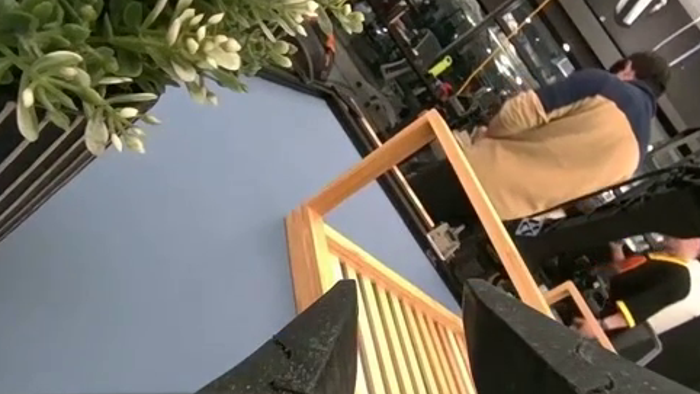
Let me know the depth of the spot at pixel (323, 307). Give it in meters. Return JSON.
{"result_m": 0.089}

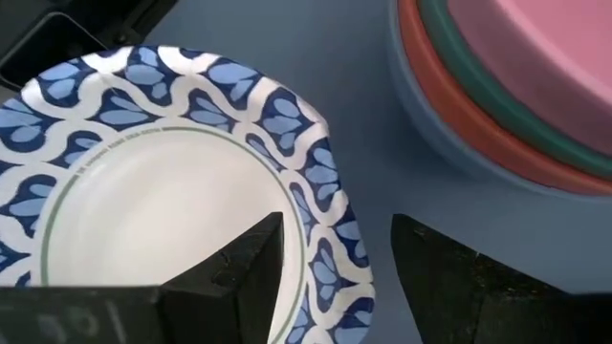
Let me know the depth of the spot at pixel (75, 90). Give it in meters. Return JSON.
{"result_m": 0.127}

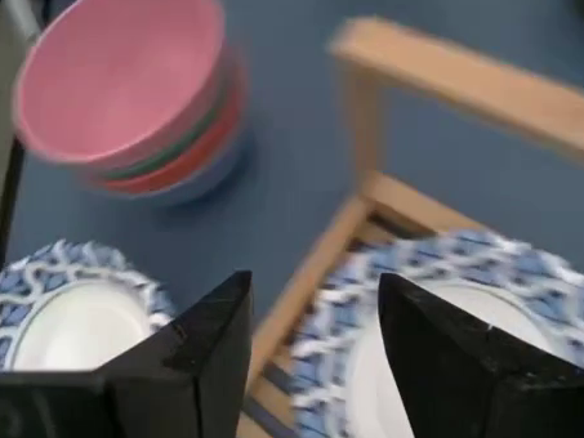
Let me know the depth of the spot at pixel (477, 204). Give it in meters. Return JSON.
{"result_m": 0.315}

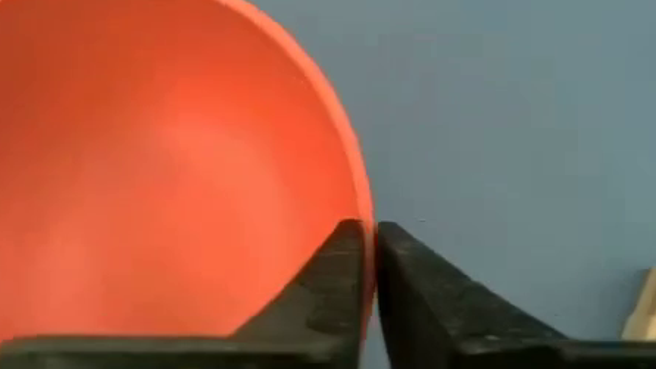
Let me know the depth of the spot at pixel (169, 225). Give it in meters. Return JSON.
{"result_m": 0.153}

